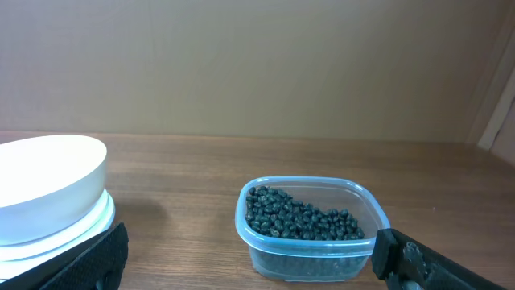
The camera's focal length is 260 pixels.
Question: how much left or right till im lined up with the bowl at x=52, y=165
Use a full sentence.
Answer: With respect to the gripper tips, the lateral displacement of the bowl at x=52, y=165 is 0.287 metres to the left.

Question: Project the fingertip-to-bowl at x=52, y=165 vector onto the approach axis: how long is it? Use a full sentence.
Answer: Along the gripper's pointing direction, the bowl at x=52, y=165 lies ahead of the fingertips by 0.245 metres.

